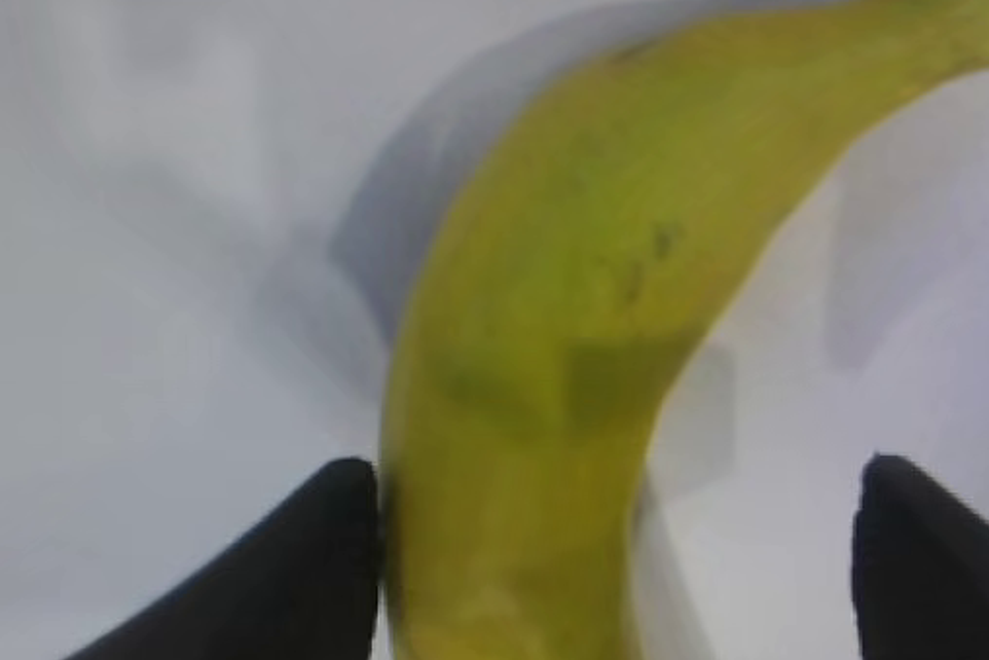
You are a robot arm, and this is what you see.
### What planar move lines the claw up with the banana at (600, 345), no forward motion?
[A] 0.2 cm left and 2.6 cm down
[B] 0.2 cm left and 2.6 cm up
[B] 0.2 cm left and 2.6 cm up

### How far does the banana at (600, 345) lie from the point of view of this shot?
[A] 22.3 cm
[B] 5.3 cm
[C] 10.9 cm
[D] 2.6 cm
[C] 10.9 cm

